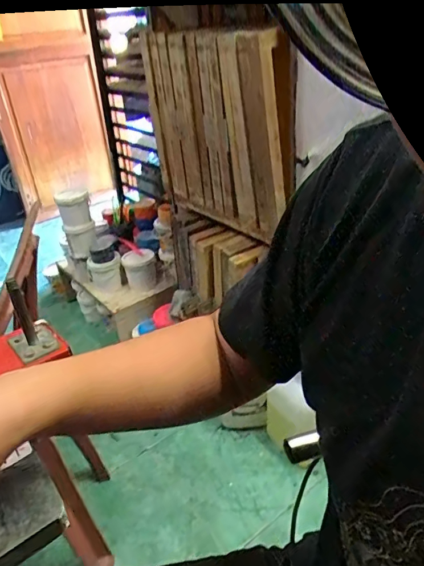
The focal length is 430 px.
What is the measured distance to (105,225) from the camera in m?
1.882

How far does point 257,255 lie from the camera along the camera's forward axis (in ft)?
3.803

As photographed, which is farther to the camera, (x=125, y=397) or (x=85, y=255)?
(x=85, y=255)

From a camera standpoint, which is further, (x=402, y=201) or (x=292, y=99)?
(x=292, y=99)

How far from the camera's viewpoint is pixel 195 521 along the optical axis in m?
1.105

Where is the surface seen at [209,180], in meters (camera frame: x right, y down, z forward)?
(-0.007, -0.285, 1.209)

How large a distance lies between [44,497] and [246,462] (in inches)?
40.59

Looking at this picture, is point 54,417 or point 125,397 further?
point 125,397

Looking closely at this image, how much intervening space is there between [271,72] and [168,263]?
2.756ft

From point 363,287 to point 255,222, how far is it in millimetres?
820

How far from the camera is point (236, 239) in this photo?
128.7 centimetres

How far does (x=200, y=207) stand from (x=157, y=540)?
0.894 meters

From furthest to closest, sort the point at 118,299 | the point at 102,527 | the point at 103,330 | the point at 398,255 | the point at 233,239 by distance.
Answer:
the point at 103,330 > the point at 118,299 > the point at 233,239 > the point at 102,527 > the point at 398,255

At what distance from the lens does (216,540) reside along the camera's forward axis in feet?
3.511

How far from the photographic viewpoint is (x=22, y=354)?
45.9 centimetres

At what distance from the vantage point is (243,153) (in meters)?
1.055

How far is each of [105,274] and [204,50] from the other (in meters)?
0.877

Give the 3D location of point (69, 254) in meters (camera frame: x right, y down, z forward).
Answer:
(-0.556, -0.110, 1.695)

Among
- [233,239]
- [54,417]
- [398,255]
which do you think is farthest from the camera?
[233,239]

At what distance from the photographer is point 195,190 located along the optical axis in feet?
4.222

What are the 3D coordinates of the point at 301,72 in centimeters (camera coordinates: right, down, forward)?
(17.8, -42.0, 86.7)

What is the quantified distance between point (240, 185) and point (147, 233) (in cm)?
67.0

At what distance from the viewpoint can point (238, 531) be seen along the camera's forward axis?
1092 millimetres
